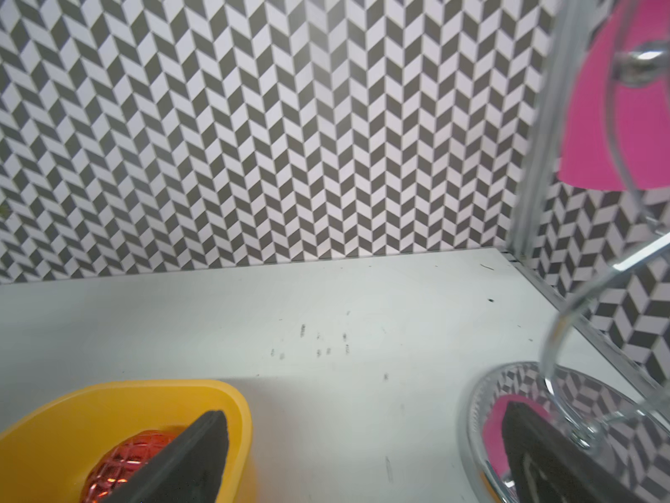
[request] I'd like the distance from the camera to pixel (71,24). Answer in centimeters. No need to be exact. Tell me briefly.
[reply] The depth of pixel (71,24) is 36 cm.
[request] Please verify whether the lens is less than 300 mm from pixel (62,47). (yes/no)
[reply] no
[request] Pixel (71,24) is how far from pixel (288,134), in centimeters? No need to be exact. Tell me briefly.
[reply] Straight-line distance, pixel (288,134) to pixel (71,24): 29 cm.
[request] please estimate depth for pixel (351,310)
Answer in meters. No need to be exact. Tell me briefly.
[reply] Pixel (351,310) lies at roughly 0.36 m from the camera.
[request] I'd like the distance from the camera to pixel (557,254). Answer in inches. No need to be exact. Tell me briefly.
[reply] Measured from the camera, pixel (557,254) is 16 in away.
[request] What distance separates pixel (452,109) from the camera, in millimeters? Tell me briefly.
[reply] Seen from the camera, pixel (452,109) lies at a depth of 406 mm.
